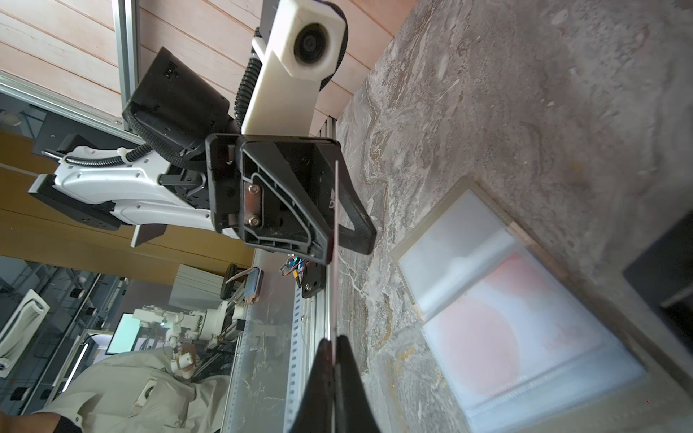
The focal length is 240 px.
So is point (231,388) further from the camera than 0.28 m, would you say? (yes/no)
Yes.
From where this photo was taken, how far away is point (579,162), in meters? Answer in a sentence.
Measured from the camera, point (579,162) is 0.149 m away.
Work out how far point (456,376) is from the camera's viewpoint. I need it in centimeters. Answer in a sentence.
The depth of point (456,376) is 16.6 cm.
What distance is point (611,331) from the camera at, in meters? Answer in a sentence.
The depth of point (611,331) is 0.119 m.
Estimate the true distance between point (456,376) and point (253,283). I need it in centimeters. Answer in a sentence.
The vector from point (456,376) to point (253,283) has a length of 63.7 cm.
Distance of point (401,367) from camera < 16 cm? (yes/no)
No.
